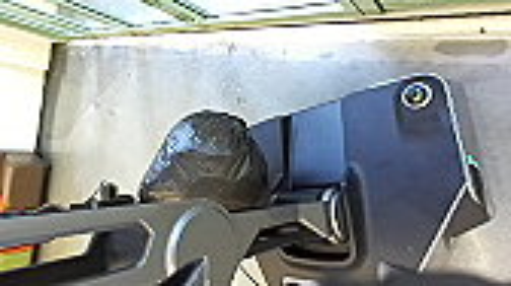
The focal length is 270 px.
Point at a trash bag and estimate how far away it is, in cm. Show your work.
Location: (205, 156)
Edges: (157, 152), (265, 164)
Apparent size = sqrt((265 - 157)^2 + (164 - 152)^2) = 109 px
Actual size ≈ 23.3 cm
Depth = focal length * actual size / apparent size = 270 * 23.3 / 109 = 57.7 cm
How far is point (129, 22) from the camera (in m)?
1.843
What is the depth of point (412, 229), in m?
0.579
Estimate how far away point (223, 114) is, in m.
0.627
